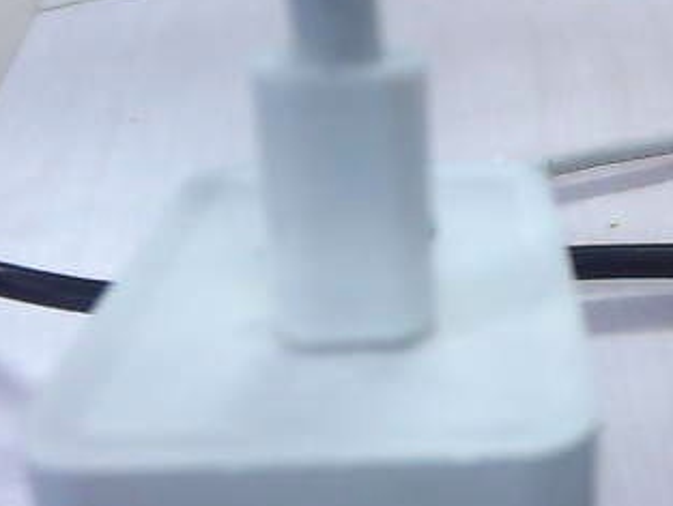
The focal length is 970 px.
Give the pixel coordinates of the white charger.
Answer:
(325, 476)

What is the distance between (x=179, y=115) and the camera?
0.992 ft

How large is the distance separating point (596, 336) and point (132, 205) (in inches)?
5.45

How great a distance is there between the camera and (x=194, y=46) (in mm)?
328

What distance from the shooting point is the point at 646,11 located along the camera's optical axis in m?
0.265

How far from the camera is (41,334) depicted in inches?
9.90

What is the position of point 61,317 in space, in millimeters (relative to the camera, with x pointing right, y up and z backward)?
(-66, -15, -254)

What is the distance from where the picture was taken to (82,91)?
32.9cm

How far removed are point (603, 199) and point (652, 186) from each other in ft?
0.039

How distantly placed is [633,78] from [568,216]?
0.051 m

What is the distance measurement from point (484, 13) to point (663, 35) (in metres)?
0.057

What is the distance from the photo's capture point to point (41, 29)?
1.216ft

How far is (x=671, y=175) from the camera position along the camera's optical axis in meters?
0.218

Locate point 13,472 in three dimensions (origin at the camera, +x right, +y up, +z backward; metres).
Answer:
(-0.067, -0.046, -0.223)

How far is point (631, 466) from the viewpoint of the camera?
6.83 inches
